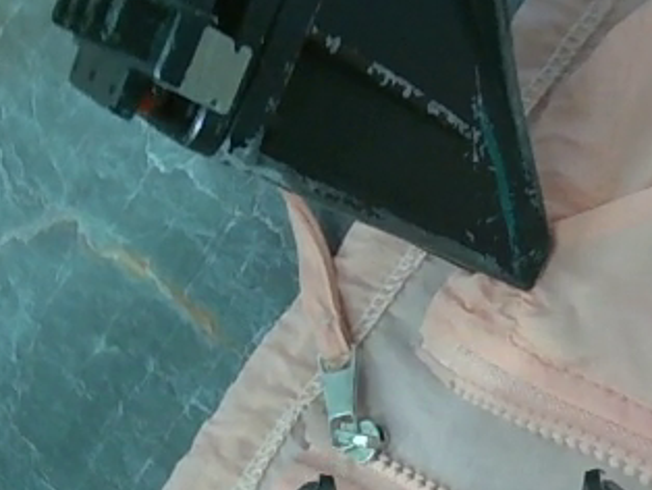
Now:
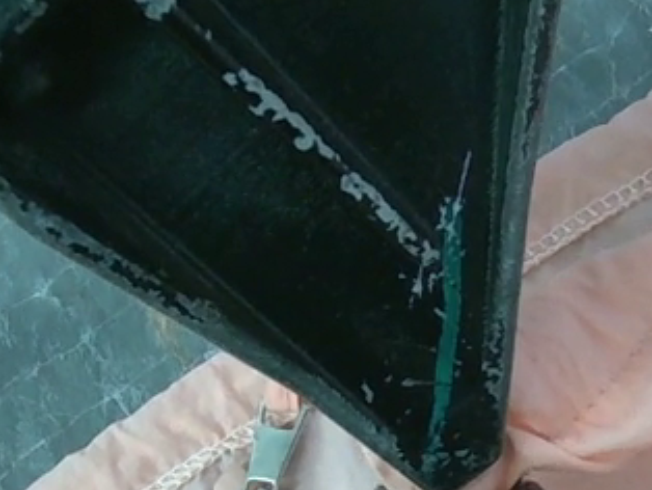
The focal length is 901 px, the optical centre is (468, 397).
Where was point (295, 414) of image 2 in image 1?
[348, 355]
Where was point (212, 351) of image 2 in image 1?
[261, 332]
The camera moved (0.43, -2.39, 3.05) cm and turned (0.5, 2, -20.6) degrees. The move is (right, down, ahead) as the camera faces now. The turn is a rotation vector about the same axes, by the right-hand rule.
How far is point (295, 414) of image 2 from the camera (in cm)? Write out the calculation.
Match in image 1: (348, 355)
Lens distortion: small
Without the rotation = (348, 355) rotated by (-0.5, -2, 20.6) degrees = (338, 317)
Disparity in y = 317 - 414 = -97 px
Pixels from centre = 317 - 397 = -80 px
Depth = (focal length * move down - pixels from centre * move ahead) / disparity = (901 * (-2.39) - (-80) * 3.05) / (-97) = (-2153.39 - (-244)) / (-97) = -1909.39 / (-97) = 19.7 cm
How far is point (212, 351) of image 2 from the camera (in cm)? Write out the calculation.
Match in image 1: (261, 332)
Lens distortion: small
Without the rotation = (261, 332) rotated by (-0.5, -2, 20.6) degrees = (264, 264)
Disparity in y = 264 - 351 = -87 px
Pixels from centre = 264 - 397 = -133 px
Depth = (focal length * move down - pixels from centre * move ahead) / disparity = (901 * (-2.39) - (-133) * 3.05) / (-87) = (-2153.39 - (-405.65)) / (-87) = -1747.74 / (-87) = 20.1 cm
